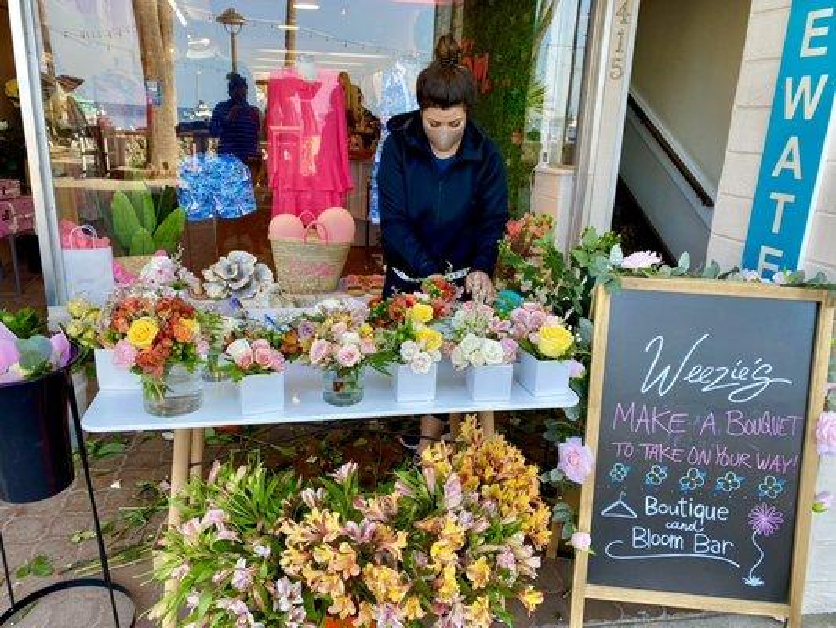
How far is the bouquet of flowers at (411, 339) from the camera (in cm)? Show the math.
Opposite edges: (412, 295), (412, 372)
True size ≈ 19.3 cm
Apparent size = 372 − 295 = 77 px
Focal length ≈ 610 px
Distance = focal length × true size / apparent size = 610 × 19.3 / 77 = 152.9 cm
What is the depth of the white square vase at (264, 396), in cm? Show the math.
Opposite edges: (238, 393), (284, 393)
True size ≈ 10.8 cm
Apparent size = 284 − 238 = 46 px
Distance = focal length × true size / apparent size = 610 × 10.8 / 46 = 143.2 cm
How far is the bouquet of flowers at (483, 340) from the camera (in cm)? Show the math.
Opposite edges: (450, 349), (517, 348)
True size ≈ 17.3 cm
Apparent size = √((517 − 450)² + (349 − 348)²) = 67 px
Distance = focal length × true size / apparent size = 610 × 17.3 / 67 = 157.5 cm
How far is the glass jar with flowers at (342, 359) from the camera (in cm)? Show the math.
Opposite edges: (315, 306), (362, 398)
True size ≈ 25.1 cm
Apparent size = √((362 − 315)² + (398 − 306)²) = 103 px
Distance = focal length × true size / apparent size = 610 × 25.1 / 103 = 148.7 cm
